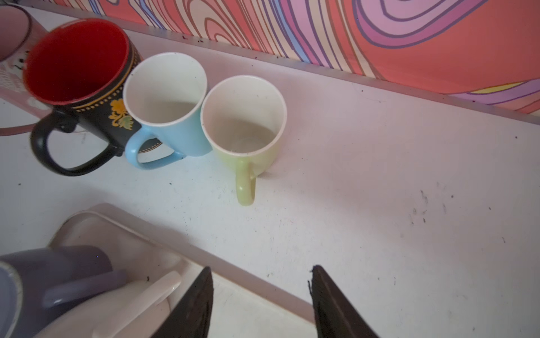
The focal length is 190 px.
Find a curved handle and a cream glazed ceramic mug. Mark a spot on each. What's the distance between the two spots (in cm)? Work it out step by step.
Curved handle: pixel (246, 177), depth ≈ 17.0 cm
Cream glazed ceramic mug: pixel (244, 108), depth ≈ 22.0 cm
Offset in the image plane ≈ 7.3 cm
Depth offset = 22.0 - 17.0 = 5.0 cm
Total distance = √(offset in the image plane² + depth offset²) = √(7.3² + 5.0²) = 8.8 cm
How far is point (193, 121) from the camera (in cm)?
18.4
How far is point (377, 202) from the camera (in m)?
0.254
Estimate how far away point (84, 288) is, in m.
0.172
